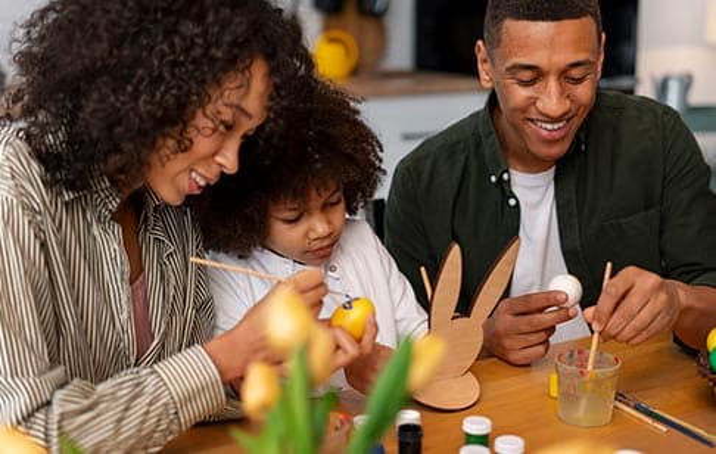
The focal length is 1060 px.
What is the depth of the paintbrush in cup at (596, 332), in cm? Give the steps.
Edge pixels: (610, 262), (589, 372)
Real size ≈ 14.7 cm
Size in pixels = sqrt((610 - 589)^2 + (372 - 262)^2) = 112 px
Depth = focal length * real size / size in pixels = 1060 * 14.7 / 112 = 139.1 cm
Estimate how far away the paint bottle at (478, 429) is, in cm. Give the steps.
Edge pixels: (477, 415), (477, 445)
Real size ≈ 3.5 cm
Size in pixels = 445 - 415 = 30 px
Depth = focal length * real size / size in pixels = 1060 * 3.5 / 30 = 123.7 cm
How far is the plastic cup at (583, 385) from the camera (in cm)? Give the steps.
Edge pixels: (585, 348), (585, 427)
Real size ≈ 10.2 cm
Size in pixels = 427 - 348 = 79 px
Depth = focal length * real size / size in pixels = 1060 * 10.2 / 79 = 136.9 cm
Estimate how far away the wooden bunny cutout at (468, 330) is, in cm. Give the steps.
Edge pixels: (514, 240), (469, 407)
Real size ≈ 23.8 cm
Size in pixels = sqrt((514 - 469)^2 + (407 - 240)^2) = 173 px
Depth = focal length * real size / size in pixels = 1060 * 23.8 / 173 = 145.8 cm
